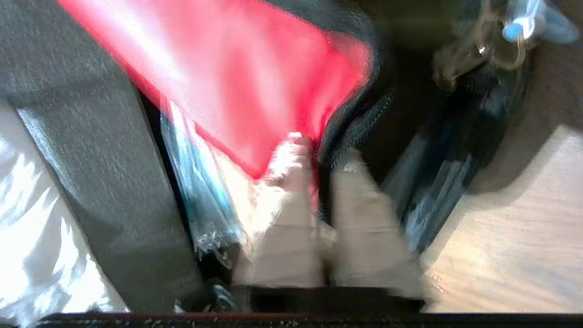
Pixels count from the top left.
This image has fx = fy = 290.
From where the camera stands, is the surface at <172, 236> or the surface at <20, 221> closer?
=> The surface at <20, 221>
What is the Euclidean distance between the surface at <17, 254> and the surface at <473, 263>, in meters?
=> Around 0.809 m
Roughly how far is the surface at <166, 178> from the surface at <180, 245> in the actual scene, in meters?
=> Around 0.204 m
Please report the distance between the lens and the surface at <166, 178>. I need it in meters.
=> Around 0.786 m
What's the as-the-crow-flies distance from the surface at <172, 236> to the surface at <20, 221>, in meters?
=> Around 0.327 m
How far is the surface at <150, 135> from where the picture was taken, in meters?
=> Around 0.741 m
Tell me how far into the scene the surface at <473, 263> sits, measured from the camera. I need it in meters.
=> Around 0.368 m
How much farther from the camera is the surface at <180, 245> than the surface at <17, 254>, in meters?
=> Around 0.259 m
